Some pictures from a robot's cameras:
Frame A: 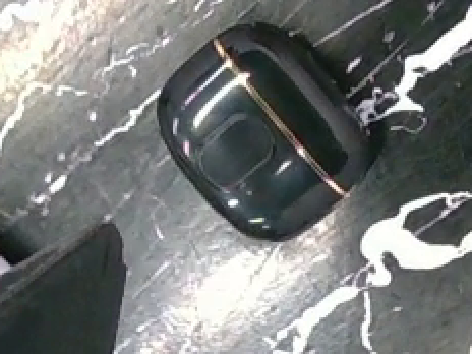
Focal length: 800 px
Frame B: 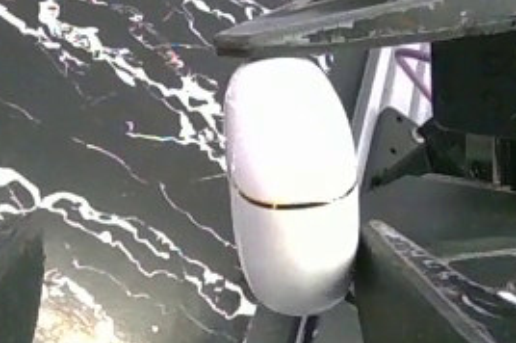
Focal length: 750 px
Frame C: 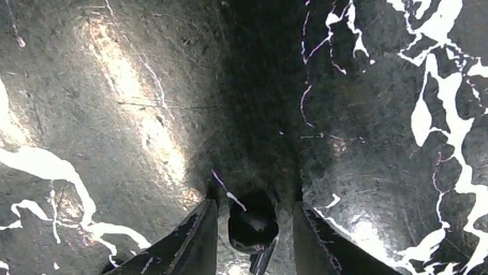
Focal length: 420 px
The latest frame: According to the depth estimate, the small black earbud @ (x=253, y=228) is 15.2 centimeters from the camera.
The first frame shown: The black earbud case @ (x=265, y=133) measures 4.4 centimeters across.
